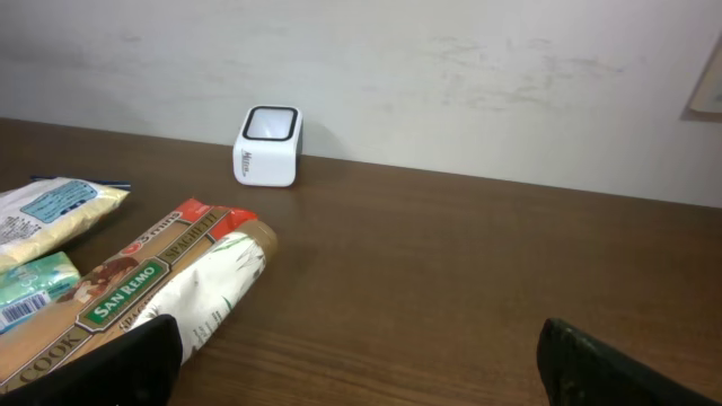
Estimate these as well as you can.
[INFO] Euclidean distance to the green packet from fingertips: 31.8 centimetres
